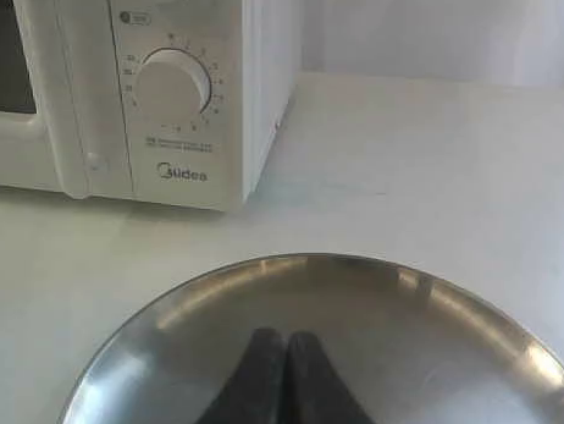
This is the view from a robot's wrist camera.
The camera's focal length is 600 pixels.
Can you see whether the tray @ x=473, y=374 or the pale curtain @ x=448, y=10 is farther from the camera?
the pale curtain
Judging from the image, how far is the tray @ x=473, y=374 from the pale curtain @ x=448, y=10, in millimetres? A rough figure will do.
507 millimeters
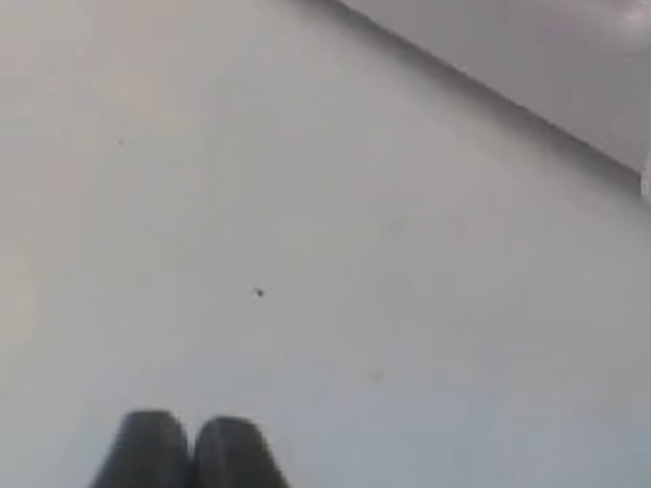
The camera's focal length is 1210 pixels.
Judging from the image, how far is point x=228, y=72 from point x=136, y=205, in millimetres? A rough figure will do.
86 millimeters
